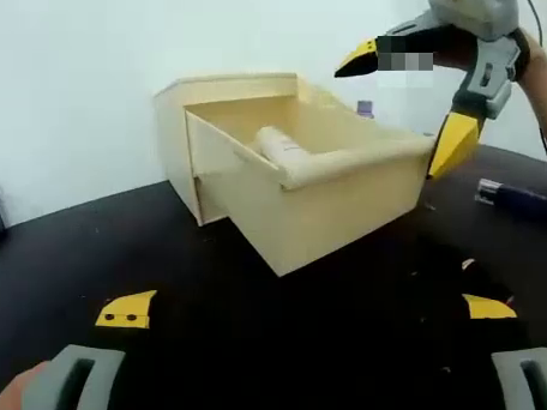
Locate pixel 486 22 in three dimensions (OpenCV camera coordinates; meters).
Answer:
(0.145, -0.126, 0.093)

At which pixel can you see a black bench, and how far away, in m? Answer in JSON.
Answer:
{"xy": [311, 353], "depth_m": 0.116}

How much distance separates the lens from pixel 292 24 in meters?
0.435

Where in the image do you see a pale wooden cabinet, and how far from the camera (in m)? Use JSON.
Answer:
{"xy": [229, 95], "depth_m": 0.228}

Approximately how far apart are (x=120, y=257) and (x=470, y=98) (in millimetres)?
309

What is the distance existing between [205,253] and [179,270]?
29 millimetres

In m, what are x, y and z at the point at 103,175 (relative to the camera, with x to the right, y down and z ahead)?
(-0.286, -0.042, 0.355)

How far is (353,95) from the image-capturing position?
0.596 m

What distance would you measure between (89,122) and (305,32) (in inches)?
18.24

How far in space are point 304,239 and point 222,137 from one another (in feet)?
0.231

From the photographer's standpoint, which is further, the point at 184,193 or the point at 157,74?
the point at 157,74

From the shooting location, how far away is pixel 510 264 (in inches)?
5.33

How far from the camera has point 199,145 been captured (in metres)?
0.187

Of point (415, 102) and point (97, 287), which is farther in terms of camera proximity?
point (415, 102)

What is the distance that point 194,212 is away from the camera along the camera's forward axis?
26.5cm

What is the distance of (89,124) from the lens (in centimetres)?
31.4

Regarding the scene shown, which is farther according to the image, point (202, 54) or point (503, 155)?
point (503, 155)

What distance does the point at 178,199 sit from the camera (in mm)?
329

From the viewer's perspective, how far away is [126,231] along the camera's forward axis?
251 mm
